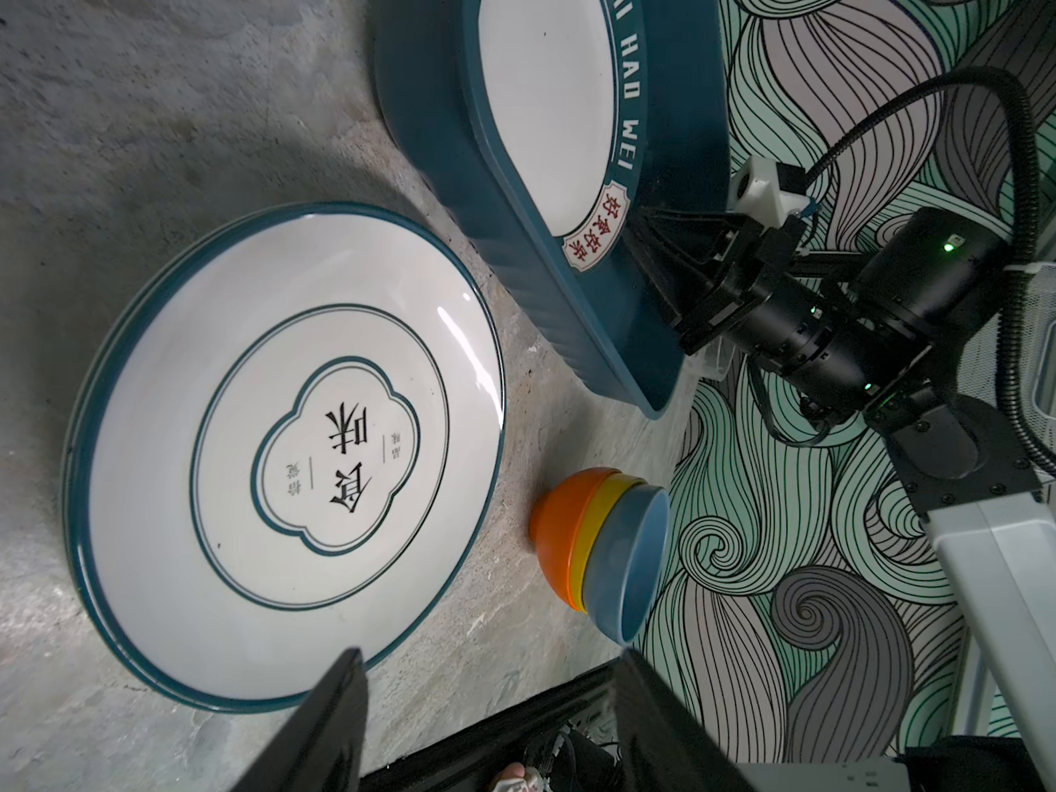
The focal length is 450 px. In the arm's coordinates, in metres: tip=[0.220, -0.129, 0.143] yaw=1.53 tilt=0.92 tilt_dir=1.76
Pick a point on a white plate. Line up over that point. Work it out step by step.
White plate: pixel (289, 429)
Going straight down, the gripper lands at: (220, 497)
Offset right in the picture ~ 0.029 m
Offset up in the picture ~ 0.018 m
Picture right, in the arm's axes = (cos(yaw), sin(yaw)) = (cos(1.53), sin(1.53)) = (0.041, 0.999)
Picture up, in the arm's axes = (-sin(yaw), cos(yaw)) = (-0.999, 0.041)
Move = offset right * picture right + offset up * picture up = 0.029 * (0.041, 0.999) + 0.018 * (-0.999, 0.041) = (-0.017, 0.030) m
New position = tip + move = (0.220, -0.129) + (-0.017, 0.030) = (0.203, -0.099) m
Length of the move = sqrt((-0.017)**2 + 0.030**2) = 0.034 m
Lined up before moving (within 0.02 m)? 0.034 >= 0.02, so no
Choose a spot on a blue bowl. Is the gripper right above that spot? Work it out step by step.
Blue bowl: pixel (622, 571)
Going straight down, the gripper lands at: (220, 497)
Offset right in the picture ~ 0.206 m
Offset up in the picture ~ -0.107 m
Picture right, in the arm's axes = (cos(yaw), sin(yaw)) = (cos(1.53), sin(1.53)) = (0.041, 0.999)
Picture up, in the arm's axes = (-sin(yaw), cos(yaw)) = (-0.999, 0.041)
Move = offset right * picture right + offset up * picture up = 0.206 * (0.041, 0.999) + (-0.107) * (-0.999, 0.041) = (0.115, 0.201) m
New position = tip + move = (0.220, -0.129) + (0.115, 0.201) = (0.335, 0.072) m
Length of the move = sqrt(0.115**2 + 0.201**2) = 0.232 m
Lined up (within 0.02 m)? 0.232 >= 0.02, so no
